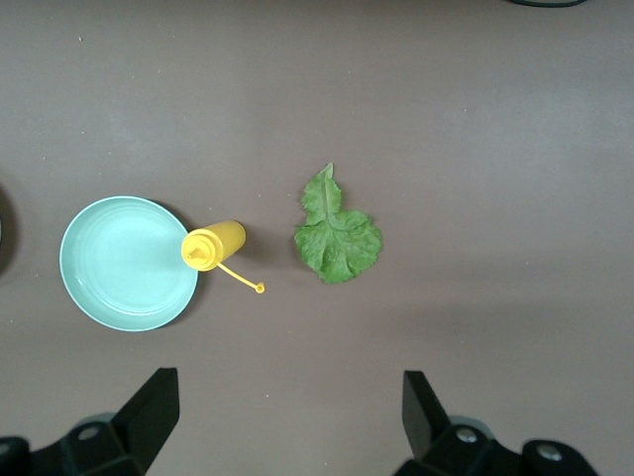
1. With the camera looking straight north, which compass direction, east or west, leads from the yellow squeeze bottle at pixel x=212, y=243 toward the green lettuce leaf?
East.
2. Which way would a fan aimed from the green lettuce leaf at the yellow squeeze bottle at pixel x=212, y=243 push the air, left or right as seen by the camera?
Left.
